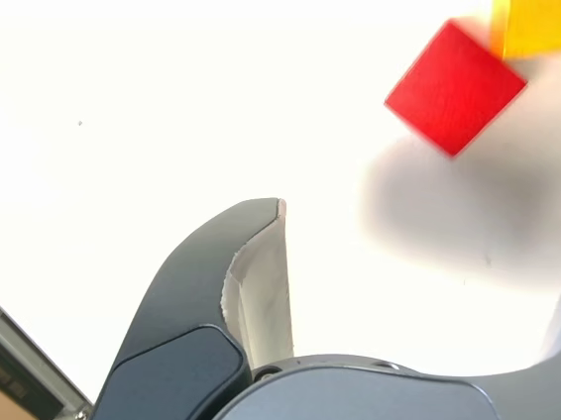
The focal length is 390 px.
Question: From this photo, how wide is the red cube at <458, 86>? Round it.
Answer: approx. 4 centimeters

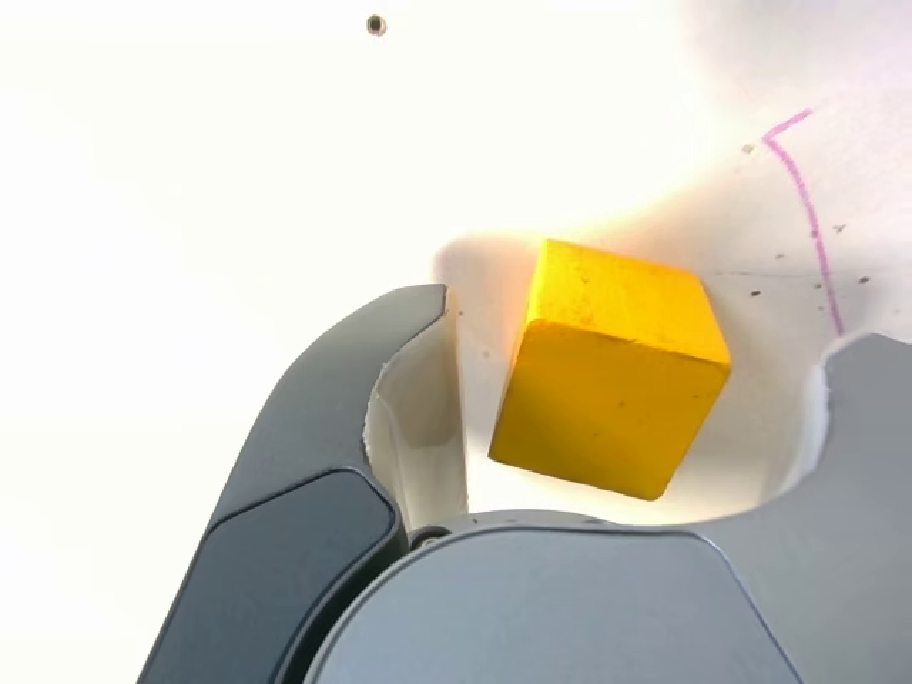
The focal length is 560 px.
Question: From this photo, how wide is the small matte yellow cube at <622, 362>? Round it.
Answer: approx. 4 centimeters

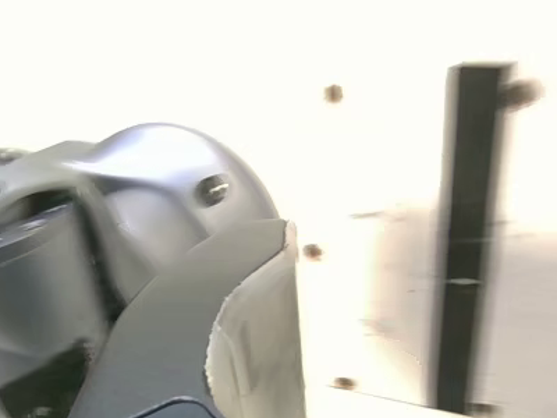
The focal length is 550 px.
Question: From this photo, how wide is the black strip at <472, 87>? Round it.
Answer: approx. 2 centimeters

